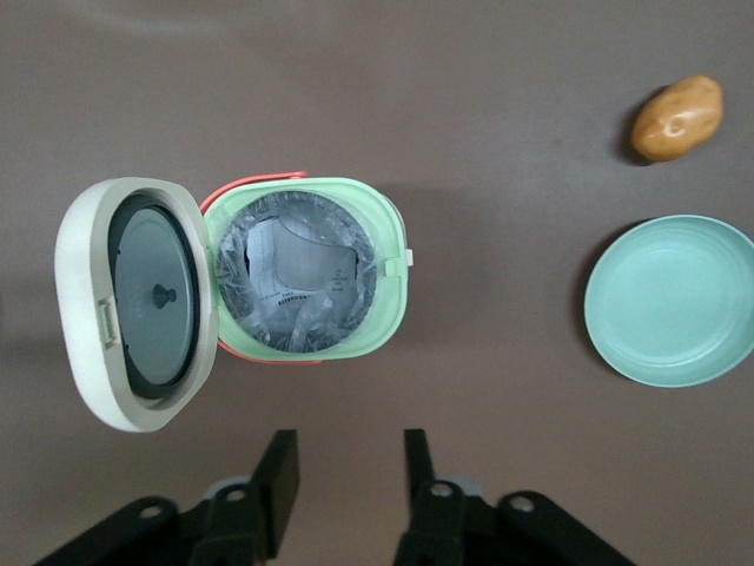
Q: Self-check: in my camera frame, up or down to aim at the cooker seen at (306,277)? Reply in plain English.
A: In the wrist camera frame, the gripper points at the cooker seen at (306,277) by going up.
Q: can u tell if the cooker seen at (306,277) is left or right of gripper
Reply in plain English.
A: Relative to my fingers, the cooker seen at (306,277) is on my left.
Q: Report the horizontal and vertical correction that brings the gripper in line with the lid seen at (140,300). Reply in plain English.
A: Aiming the tool tip at the lid seen at (140,300) without moving forward requires 151 millimeters left and 24 millimeters up.
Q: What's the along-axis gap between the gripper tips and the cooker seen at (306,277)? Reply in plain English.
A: The cooker seen at (306,277) lies ahead of the gripper tips, along the gripper axis, by 233 millimeters.
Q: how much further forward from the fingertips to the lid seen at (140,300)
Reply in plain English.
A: Along the gripper's pointing direction, the lid seen at (140,300) lies ahead of the fingertips by 148 millimeters.
